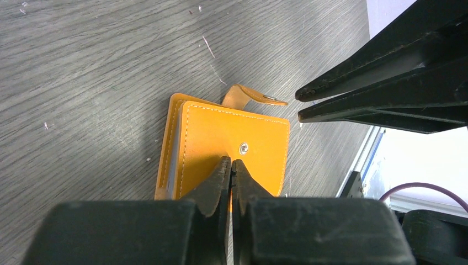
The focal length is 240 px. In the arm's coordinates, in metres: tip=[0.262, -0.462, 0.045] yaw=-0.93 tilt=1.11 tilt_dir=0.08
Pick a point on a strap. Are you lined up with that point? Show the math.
Strap: at (248, 95)
Spot straight below the gripper: (203, 159)
Gap right in the picture: about 0.035 m
Gap up in the picture: about 0.047 m
Picture right, in the arm's axes = (cos(yaw), sin(yaw)) = (cos(-0.93), sin(-0.93)) = (0.598, -0.802)
Picture up, in the arm's axes = (-sin(yaw), cos(yaw)) = (0.802, 0.598)
Move = gap right * picture right + gap up * picture up = 0.035 * (0.598, -0.802) + 0.047 * (0.802, 0.598) = (0.059, 0.000) m
Target = tip + move = (0.262, -0.462) + (0.059, 0.000) = (0.321, -0.462) m
Distance to move = sqrt(0.059^2 + 0.000^2) = 0.059 m
Lined up (within 0.02 m)? 0.059 >= 0.02, so no
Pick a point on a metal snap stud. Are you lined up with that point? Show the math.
Metal snap stud: at (243, 147)
Spot straight below the gripper: (203, 159)
Gap right in the picture: about 0.014 m
Gap up in the picture: about 0.008 m
Picture right, in the arm's axes = (cos(yaw), sin(yaw)) = (cos(-0.93), sin(-0.93)) = (0.598, -0.802)
Picture up, in the arm's axes = (-sin(yaw), cos(yaw)) = (0.802, 0.598)
Move = gap right * picture right + gap up * picture up = 0.014 * (0.598, -0.802) + 0.008 * (0.802, 0.598) = (0.015, -0.006) m
Target = tip + move = (0.262, -0.462) + (0.015, -0.006) = (0.277, -0.468) m
Distance to move = sqrt(0.015^2 + (-0.006)^2) = 0.016 m
Lined up (within 0.02 m)? 0.016 < 0.02, so yes
